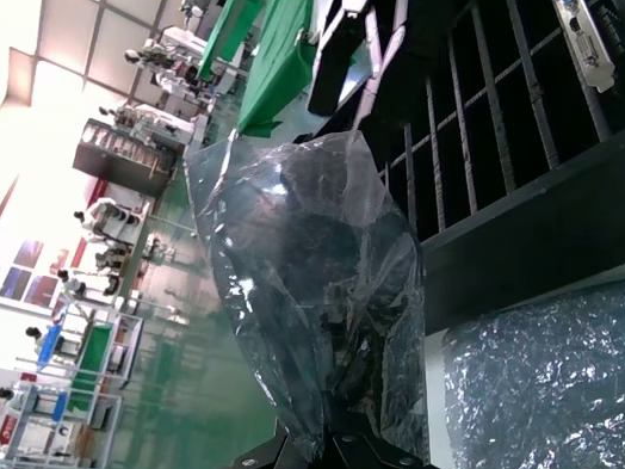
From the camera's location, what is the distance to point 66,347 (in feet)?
19.240

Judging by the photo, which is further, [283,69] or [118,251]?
[118,251]

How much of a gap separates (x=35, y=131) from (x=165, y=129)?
8.379ft

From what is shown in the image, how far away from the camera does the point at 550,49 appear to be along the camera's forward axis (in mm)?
419

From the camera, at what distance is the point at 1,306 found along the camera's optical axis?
6343 mm

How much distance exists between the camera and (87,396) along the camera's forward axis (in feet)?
18.677

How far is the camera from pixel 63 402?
549.7 centimetres

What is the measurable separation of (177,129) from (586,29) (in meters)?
6.319

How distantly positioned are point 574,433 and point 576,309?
0.105 metres

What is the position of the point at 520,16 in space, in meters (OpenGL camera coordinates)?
(0.200, 0.210, -0.451)

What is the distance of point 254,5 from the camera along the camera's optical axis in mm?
4516

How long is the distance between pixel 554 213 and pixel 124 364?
20.944 ft

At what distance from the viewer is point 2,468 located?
525.6 centimetres

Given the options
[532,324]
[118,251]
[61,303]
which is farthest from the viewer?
[61,303]

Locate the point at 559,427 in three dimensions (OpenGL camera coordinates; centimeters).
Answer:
(21.1, -16.5, -40.0)

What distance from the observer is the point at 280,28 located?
2.005 meters

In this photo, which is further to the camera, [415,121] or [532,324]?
[415,121]
